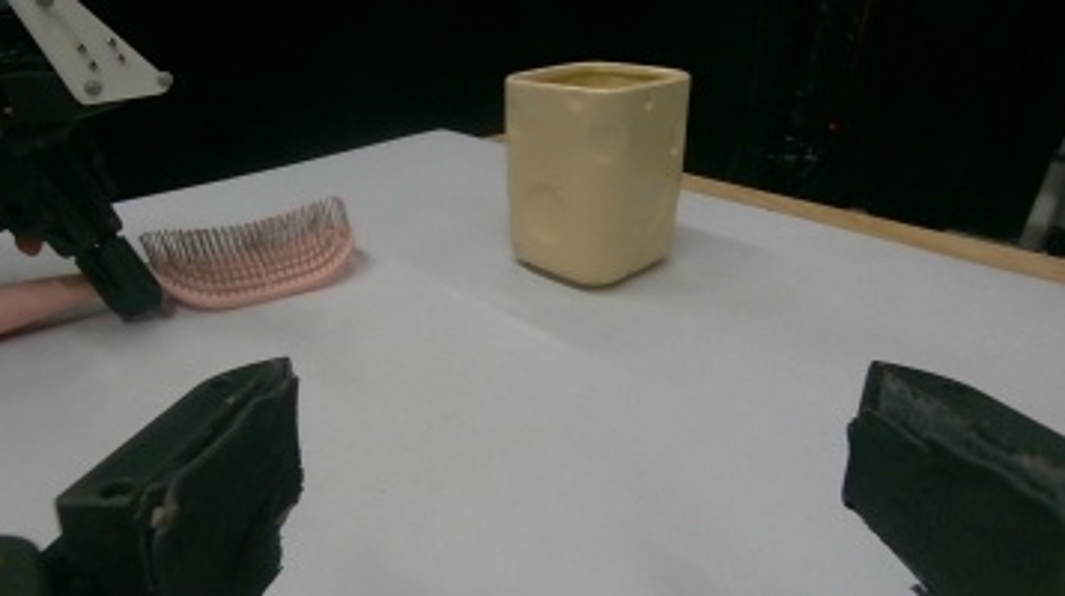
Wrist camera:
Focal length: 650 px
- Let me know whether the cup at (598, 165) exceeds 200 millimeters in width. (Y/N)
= N
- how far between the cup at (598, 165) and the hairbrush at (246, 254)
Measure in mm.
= 224
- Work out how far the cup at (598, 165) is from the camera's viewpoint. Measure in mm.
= 329
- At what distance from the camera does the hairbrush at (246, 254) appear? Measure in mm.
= 404
